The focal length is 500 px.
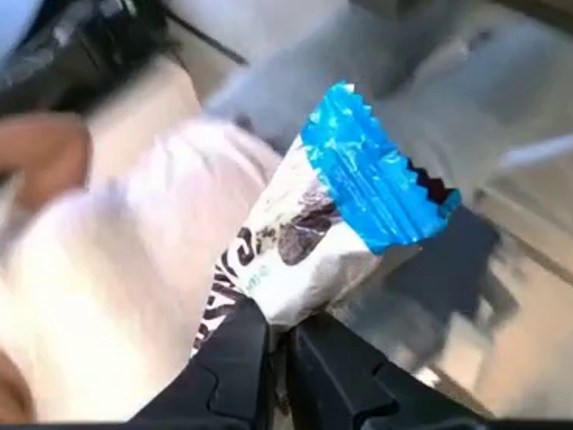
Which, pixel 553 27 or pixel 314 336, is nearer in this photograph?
pixel 314 336

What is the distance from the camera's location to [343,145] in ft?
0.292

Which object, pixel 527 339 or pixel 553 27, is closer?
pixel 553 27

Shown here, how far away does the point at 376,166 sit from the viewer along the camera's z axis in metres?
0.086

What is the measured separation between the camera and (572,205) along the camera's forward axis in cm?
162.7

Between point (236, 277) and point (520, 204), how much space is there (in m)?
1.858

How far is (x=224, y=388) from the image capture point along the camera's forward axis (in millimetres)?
65

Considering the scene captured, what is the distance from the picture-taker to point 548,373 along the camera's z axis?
5.951 ft

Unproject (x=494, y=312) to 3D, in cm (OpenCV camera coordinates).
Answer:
(56.2, 26.8, 143.0)

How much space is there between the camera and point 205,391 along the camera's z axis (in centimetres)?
6.4

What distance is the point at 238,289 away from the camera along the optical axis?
10.2 cm

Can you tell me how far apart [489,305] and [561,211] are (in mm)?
472

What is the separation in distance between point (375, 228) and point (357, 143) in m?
0.015

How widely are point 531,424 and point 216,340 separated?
0.051 m

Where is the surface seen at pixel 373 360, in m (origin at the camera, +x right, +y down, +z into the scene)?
(0.013, 0.022, 0.075)

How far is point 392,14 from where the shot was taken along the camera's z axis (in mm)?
366

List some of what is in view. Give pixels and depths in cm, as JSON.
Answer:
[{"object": "blue-and-silver candy", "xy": [336, 218], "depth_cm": 8.8}]
